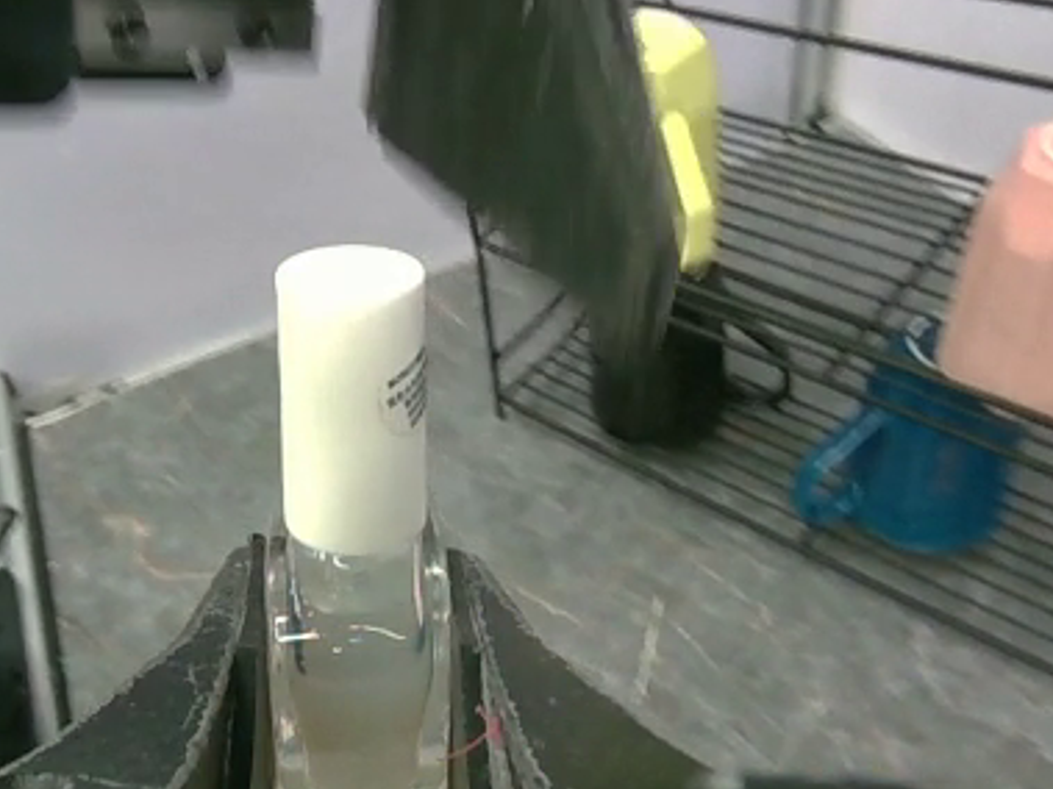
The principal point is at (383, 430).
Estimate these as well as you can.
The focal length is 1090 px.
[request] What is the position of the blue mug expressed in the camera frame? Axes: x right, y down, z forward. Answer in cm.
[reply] [27.2, 1.9, 55.0]
